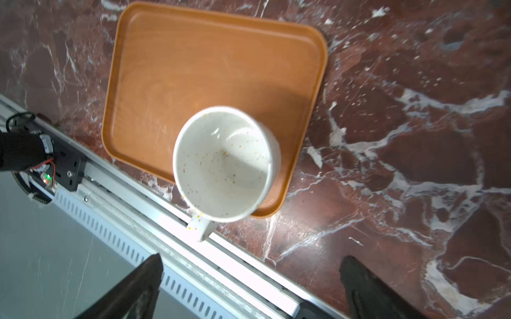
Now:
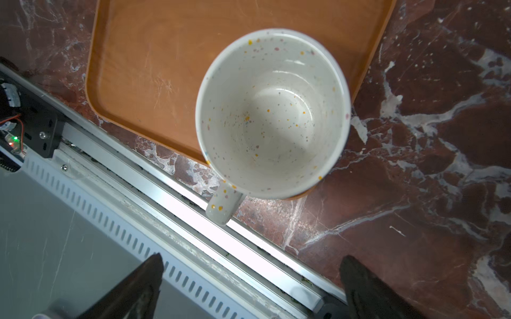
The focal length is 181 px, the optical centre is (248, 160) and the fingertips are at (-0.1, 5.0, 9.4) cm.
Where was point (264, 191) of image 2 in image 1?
[224, 216]
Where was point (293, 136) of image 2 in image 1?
[261, 166]
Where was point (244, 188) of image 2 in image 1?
[208, 215]
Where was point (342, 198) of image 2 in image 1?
[307, 215]
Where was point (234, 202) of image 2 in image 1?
[207, 224]
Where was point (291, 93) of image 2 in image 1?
[256, 132]
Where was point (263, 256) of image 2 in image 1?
[248, 268]
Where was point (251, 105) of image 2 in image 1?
[226, 143]
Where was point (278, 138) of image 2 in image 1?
[249, 168]
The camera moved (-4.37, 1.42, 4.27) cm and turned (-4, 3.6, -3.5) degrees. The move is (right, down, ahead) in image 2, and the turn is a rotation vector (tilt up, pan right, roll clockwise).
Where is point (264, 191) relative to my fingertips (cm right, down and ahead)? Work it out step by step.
Match in image 1: (224, 216)
Lens distortion: small
Corrected for the turn = (224, 216) rotated by (4, -3.6, 3.5) degrees = (210, 201)
Disparity in x = 210 - 264 = -54 px
Pixels from centre = 210 - 248 = -38 px
Depth = (focal length * move right - pixels from centre * move ahead) / disparity = (181 * (-4.37) - (-38) * 4.27) / (-54) = (-790.97 - (-162.26)) / (-54) = -628.71 / (-54) = 11.6 cm
Right of the camera = (x - centre x) * depth / focal length = (264 - 248) * 11.6 / 181 = 1.0 cm
Down from the camera = (y - centre y) * depth / focal length = (191 - 160) * 11.6 / 181 = 2.0 cm
From the fingertips = (right, down, depth) - fingertips = (1.0, 2.0, 11.6) - (-0.1, 5.0, 9.4) = (1.1, -3.0, 2.2) cm
Is that point where the fingertips would close? no
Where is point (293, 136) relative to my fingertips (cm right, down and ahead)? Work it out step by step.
Match in image 1: (261, 166)
Lens distortion: small
Corrected for the turn = (261, 166) rotated by (4, -3.6, 3.5) degrees = (250, 154)
Disparity in x = 250 - 293 = -43 px
Pixels from centre = 250 - 248 = 2 px
Depth = (focal length * move right - pixels from centre * move ahead) / disparity = (181 * (-4.37) - 2 * 4.27) / (-43) = (-790.97 - 8.54) / (-43) = -799.51 / (-43) = 18.6 cm
Right of the camera ≈ 4.6 cm
Down from the camera ≈ -2.3 cm
From the fingertips = (right, down, depth) - fingertips = (4.6, -2.3, 18.6) - (-0.1, 5.0, 9.4) = (4.7, -7.3, 9.2) cm
Is that point where the fingertips would close? no
